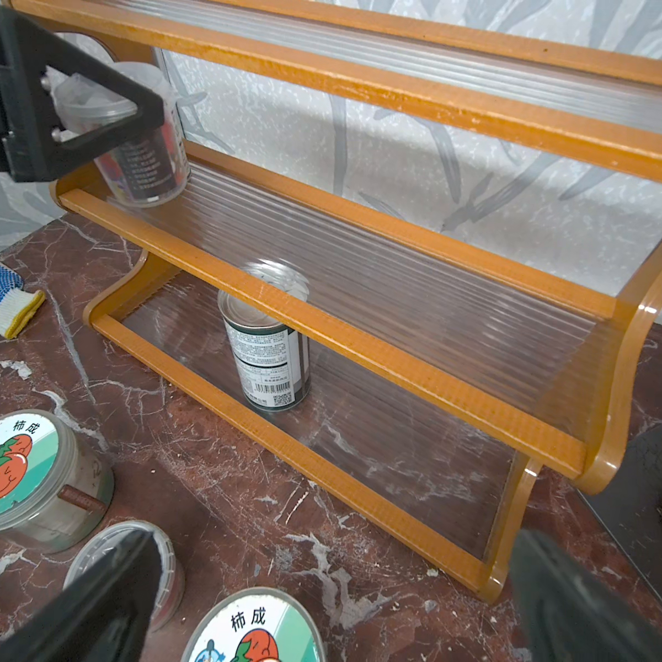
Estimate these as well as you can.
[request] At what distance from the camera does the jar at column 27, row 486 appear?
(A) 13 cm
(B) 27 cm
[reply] B
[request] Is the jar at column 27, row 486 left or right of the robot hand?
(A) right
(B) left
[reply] B
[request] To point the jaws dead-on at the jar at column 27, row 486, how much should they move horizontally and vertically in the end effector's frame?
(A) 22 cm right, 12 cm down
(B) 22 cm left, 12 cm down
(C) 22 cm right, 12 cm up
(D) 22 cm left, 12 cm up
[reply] B
